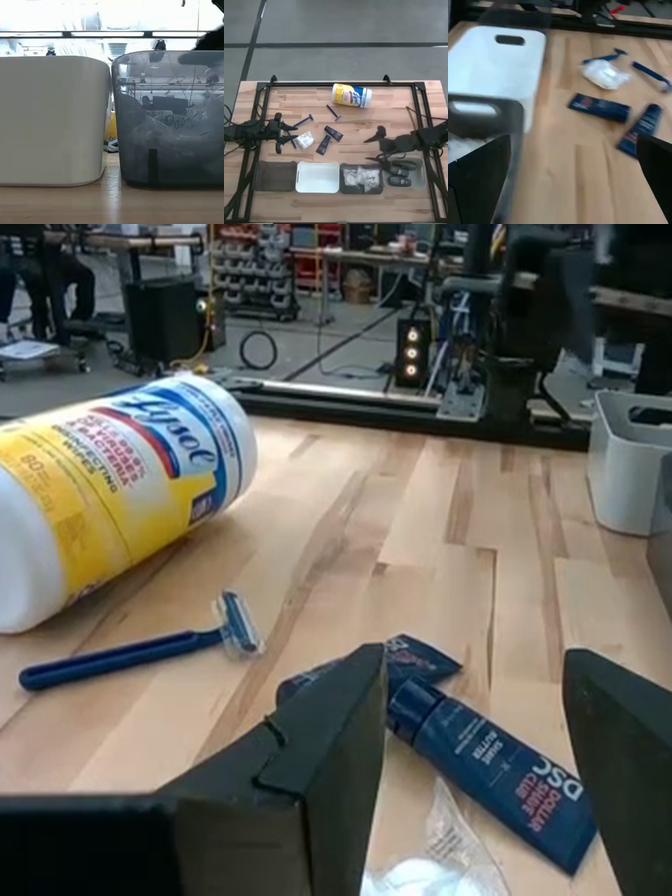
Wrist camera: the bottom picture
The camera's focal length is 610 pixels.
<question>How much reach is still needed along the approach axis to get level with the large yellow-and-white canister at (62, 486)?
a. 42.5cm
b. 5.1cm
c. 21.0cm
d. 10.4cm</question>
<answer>c</answer>
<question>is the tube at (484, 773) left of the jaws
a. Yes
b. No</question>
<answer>b</answer>
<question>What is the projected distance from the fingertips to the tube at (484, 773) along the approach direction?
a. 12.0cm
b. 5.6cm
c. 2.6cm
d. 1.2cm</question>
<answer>a</answer>
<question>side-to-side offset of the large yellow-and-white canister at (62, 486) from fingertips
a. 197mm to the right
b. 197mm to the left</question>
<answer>b</answer>
